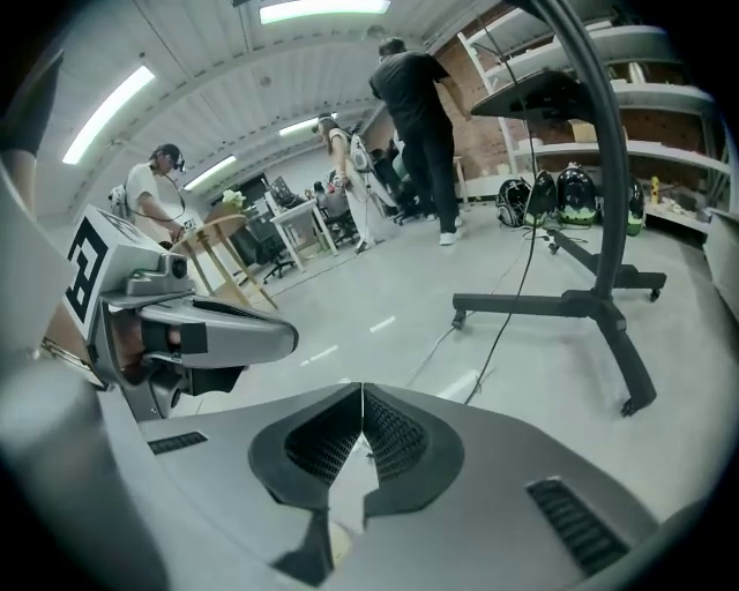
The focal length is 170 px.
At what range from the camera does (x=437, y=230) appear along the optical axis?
64.24 inches

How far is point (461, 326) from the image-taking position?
513mm

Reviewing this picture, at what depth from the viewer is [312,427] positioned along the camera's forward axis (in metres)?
0.064

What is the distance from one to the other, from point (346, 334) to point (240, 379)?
0.607 m

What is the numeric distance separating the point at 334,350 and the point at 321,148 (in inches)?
214.64

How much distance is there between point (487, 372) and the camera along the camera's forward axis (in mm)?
378

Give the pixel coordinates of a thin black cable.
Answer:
(522, 281)

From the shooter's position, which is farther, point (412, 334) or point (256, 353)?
point (412, 334)

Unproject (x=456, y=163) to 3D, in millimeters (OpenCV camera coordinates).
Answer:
(1418, -2077, 2127)

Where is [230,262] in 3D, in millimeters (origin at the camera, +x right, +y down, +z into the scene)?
(-3661, -940, 4006)

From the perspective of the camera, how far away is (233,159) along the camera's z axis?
8.508 feet

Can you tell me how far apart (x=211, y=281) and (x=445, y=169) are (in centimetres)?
435.8

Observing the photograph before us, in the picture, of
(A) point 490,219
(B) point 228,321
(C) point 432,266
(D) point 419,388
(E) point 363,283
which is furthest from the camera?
(A) point 490,219

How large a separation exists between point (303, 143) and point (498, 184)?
4.627 meters

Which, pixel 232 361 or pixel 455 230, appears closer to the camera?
pixel 232 361

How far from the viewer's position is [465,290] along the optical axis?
27.22 inches

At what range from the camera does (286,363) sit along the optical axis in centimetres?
72.6

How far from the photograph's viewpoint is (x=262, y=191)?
154.04 inches

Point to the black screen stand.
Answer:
[580,304]
